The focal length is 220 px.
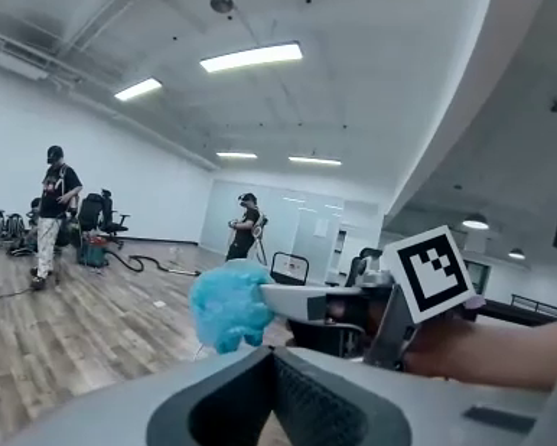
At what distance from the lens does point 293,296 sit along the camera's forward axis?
0.644 feet

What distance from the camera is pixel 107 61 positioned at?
2.944 m

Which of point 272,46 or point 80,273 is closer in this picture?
point 272,46

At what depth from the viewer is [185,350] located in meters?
1.502

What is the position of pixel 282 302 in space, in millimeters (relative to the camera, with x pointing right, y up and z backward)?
(4, -76, -200)

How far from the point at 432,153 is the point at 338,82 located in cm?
225.7

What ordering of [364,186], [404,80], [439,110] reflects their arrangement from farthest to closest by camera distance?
[364,186], [404,80], [439,110]

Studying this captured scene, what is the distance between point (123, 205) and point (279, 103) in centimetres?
431.2

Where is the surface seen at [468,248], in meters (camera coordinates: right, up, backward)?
(6.010, -0.721, -5.676)

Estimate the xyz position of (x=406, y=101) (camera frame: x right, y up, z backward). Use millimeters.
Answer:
(2166, 2078, -3205)

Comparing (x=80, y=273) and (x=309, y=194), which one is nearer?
(x=80, y=273)

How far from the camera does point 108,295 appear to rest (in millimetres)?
1954

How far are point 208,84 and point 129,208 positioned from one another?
3.469 metres

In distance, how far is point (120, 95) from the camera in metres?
3.020

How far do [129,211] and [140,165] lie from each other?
1204mm

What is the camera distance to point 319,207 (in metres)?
5.840

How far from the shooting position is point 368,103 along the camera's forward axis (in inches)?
140.57

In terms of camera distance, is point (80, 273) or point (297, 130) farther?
point (297, 130)

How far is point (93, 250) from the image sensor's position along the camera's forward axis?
2562 millimetres

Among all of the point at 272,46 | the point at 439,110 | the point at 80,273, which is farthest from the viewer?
the point at 80,273

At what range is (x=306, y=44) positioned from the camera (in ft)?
8.560

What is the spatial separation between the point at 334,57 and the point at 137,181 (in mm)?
5017

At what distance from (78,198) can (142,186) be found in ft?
10.969
